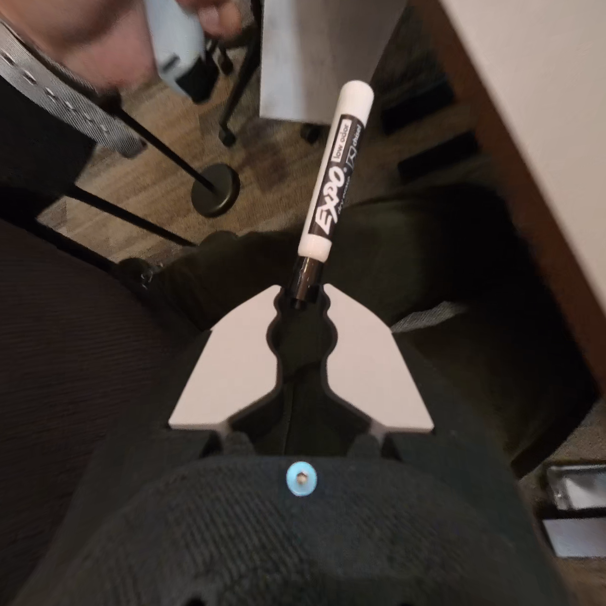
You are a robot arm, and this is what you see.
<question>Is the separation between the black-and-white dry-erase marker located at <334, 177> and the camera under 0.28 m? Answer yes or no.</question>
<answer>yes</answer>
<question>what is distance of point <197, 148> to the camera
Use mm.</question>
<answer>1210 mm</answer>
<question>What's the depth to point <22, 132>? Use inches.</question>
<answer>6.6 in</answer>
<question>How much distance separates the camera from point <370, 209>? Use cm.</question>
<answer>29.0 cm</answer>
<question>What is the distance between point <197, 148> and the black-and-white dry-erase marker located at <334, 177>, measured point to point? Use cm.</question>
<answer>137.7 cm</answer>
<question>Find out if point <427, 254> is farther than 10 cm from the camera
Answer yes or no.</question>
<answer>yes</answer>
